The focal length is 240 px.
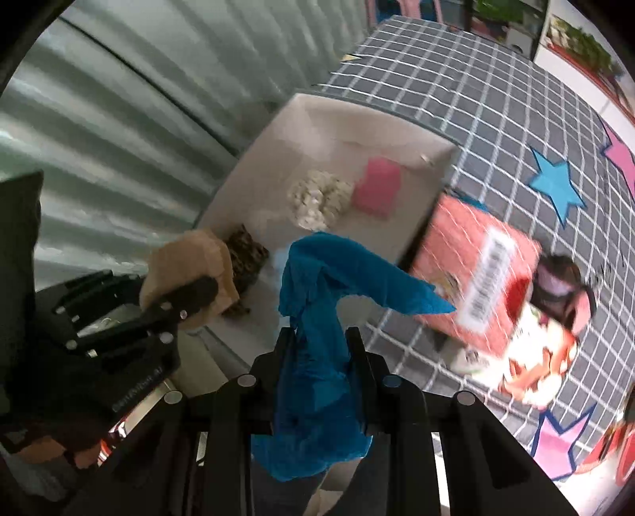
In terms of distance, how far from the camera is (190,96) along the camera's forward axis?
53.9cm

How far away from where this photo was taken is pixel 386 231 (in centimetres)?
27.8

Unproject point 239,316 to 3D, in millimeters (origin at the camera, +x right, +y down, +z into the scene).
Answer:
(-99, 55, 284)

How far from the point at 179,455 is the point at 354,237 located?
0.888ft

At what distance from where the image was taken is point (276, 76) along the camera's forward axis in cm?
75.1

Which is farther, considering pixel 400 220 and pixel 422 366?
pixel 400 220

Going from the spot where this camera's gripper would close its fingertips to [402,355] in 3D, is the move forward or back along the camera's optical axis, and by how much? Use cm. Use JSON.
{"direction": "forward", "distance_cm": 12.4}

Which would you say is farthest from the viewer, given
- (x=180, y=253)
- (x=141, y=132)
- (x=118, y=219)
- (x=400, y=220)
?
(x=118, y=219)

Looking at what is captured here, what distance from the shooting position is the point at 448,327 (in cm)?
11.7

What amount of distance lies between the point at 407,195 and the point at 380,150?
0.067 m

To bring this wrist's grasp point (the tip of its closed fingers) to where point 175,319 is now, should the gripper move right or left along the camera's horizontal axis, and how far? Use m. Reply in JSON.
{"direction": "left", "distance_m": 0.085}

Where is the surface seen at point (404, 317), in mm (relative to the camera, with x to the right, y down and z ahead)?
(95, 52, 262)

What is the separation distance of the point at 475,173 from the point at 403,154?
0.109 m

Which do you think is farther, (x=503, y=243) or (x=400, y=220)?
(x=400, y=220)

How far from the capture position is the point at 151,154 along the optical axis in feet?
1.837

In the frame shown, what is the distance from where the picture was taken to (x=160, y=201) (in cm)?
69.6

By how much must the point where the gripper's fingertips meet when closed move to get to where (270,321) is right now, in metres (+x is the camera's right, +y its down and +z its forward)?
(-0.059, 0.022, 0.149)

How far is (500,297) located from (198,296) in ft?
0.599

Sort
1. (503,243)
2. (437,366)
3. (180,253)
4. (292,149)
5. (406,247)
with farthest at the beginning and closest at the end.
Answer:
(292,149) → (437,366) → (406,247) → (180,253) → (503,243)

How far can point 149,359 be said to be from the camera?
3.42 inches

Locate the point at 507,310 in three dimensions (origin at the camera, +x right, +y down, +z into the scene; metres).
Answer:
(0.108, 0.023, 0.109)

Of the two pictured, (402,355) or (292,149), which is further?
(292,149)

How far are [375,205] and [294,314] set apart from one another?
20.5cm

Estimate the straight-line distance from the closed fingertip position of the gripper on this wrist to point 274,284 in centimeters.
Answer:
17.1

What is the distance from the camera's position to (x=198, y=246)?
15.3 centimetres

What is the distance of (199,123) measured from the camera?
0.641m

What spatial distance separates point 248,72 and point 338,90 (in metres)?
0.591
